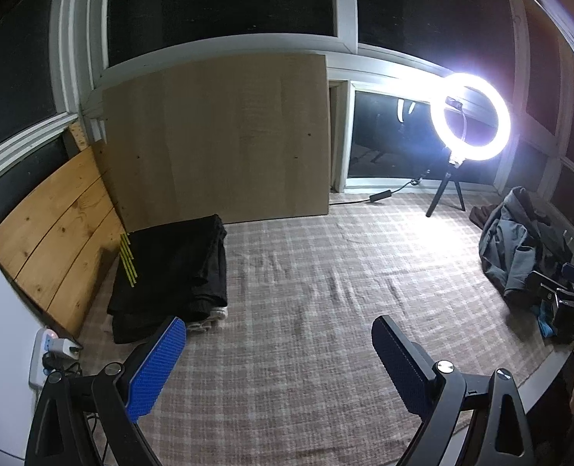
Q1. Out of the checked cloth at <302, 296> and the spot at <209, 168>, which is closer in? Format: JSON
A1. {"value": "checked cloth at <302, 296>"}

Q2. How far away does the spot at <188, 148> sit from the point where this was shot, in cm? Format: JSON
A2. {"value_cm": 49.3}

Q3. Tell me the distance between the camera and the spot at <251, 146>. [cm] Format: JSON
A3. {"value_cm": 51.4}

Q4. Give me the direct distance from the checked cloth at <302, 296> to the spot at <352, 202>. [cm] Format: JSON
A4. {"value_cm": 36.0}

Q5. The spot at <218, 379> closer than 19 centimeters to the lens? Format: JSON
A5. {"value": false}

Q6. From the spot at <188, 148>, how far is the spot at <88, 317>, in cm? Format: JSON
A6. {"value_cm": 43.4}

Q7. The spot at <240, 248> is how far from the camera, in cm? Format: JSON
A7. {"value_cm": 50.9}

